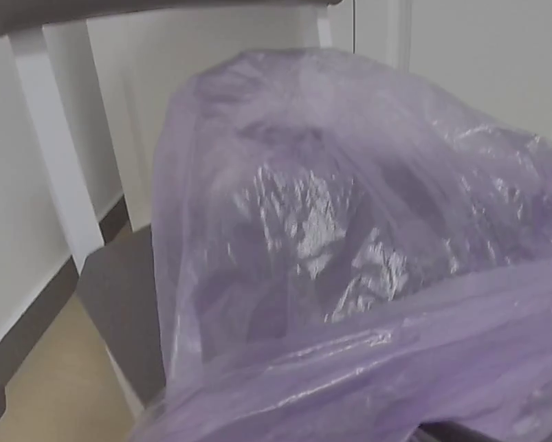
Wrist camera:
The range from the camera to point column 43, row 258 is 67.6 cm.
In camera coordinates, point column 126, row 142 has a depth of 57.8 cm.
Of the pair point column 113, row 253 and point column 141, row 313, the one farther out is point column 113, row 253.
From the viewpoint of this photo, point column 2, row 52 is 48.9 cm away.
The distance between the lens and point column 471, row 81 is 47.8 cm.
